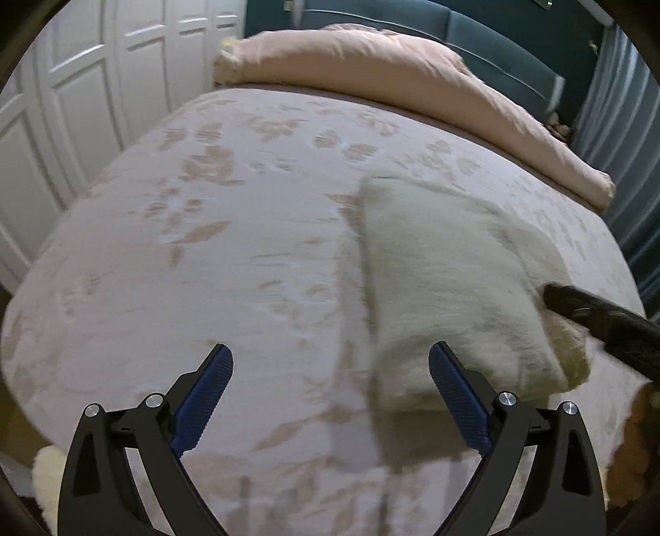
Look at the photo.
How far is the cream knit garment near 450,289 from me, looking through this camera? Round it.

7 inches

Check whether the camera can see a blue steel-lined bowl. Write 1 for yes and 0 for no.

0

Is the rolled pink duvet near 396,74 nearer than 8 inches to the camera or not? Write 1 for yes and 0 for no.

0

How far apart, point to point, are point 401,267 and point 466,285? Round it.

2 inches

